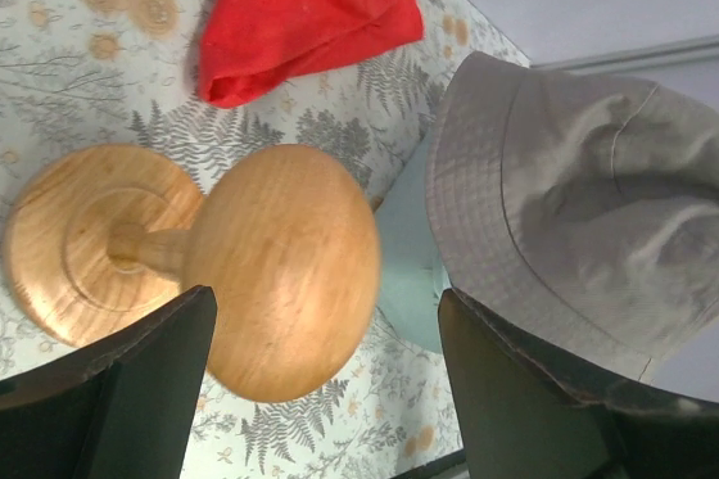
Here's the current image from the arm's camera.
Which side of the frame, left or right, is free of the grey hat?

left

Which way should the wooden stand at (112,231) slide to get farther from the centre of the photo, right or left?

left

